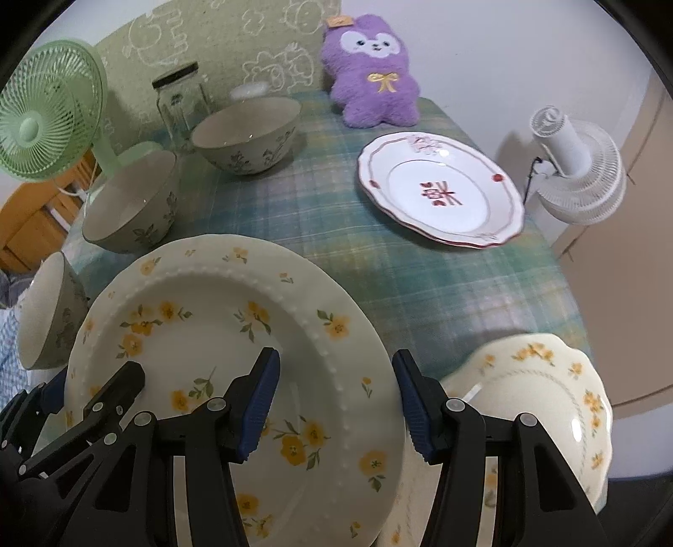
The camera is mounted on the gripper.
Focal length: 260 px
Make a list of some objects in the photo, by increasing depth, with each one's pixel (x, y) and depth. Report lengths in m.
white floral bowl: [135, 208]; 0.219 m
glass jar: [183, 101]; 0.232 m
white plate with red rim: [442, 189]; 0.247 m
white floral bowl: [250, 136]; 0.264 m

